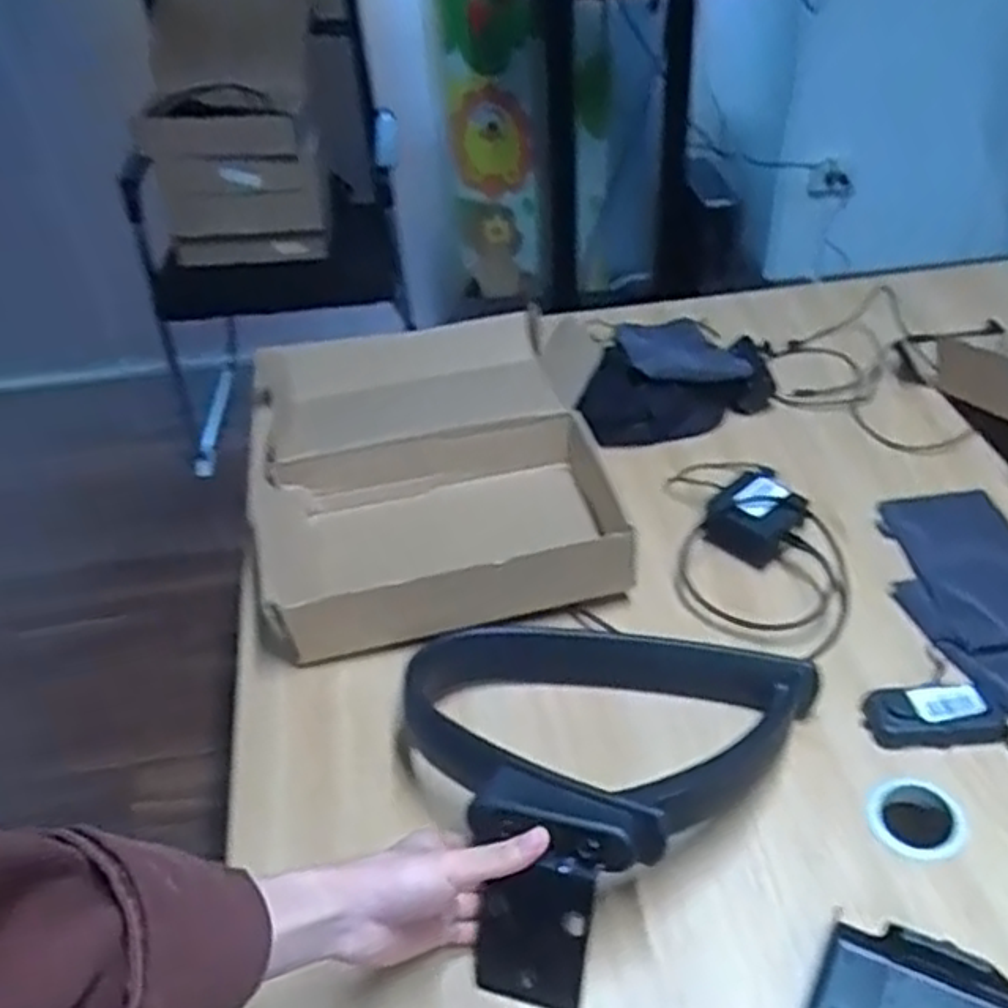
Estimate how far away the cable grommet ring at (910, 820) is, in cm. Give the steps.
Opposite edges: (868, 819), (964, 819)
True span ≈ 7.0 cm
Span in the image = 964 − 868 = 96 px
Focal length ≈ 960 px
Distance from the camera = focal length × true span / span in the image = 960 × 7.0 / 96 = 70.0 cm
